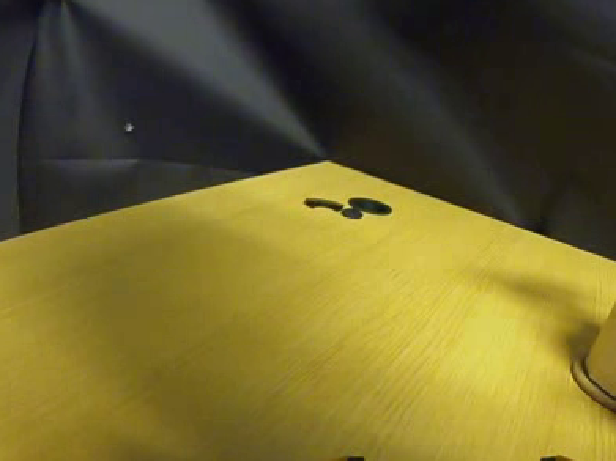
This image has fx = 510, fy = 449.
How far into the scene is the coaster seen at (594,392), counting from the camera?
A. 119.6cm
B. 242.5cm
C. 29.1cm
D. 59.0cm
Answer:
C. 29.1cm
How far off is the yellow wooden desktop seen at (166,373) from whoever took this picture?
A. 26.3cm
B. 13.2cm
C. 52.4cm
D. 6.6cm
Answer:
A. 26.3cm
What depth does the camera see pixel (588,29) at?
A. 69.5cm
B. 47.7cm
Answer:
B. 47.7cm
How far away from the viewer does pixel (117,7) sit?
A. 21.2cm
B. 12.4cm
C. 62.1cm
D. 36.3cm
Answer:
C. 62.1cm
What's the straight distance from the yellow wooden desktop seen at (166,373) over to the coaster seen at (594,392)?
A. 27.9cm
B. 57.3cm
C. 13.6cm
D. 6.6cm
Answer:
A. 27.9cm
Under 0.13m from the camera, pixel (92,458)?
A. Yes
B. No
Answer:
B. No
